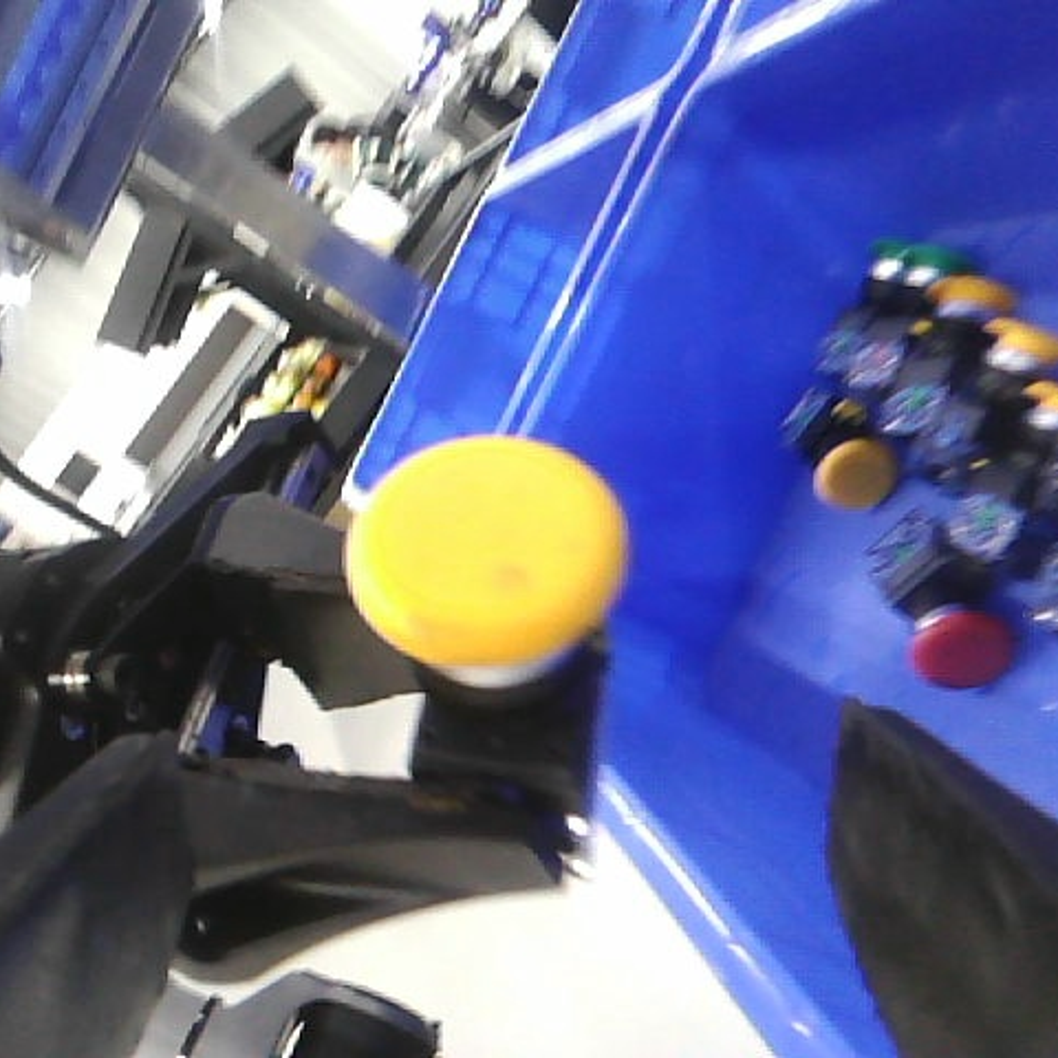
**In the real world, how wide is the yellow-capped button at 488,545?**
Approximately 3.8 cm

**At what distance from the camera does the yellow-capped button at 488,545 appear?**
Approximately 14.7 cm

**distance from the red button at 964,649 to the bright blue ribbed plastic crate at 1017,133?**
Approximately 22.8 cm

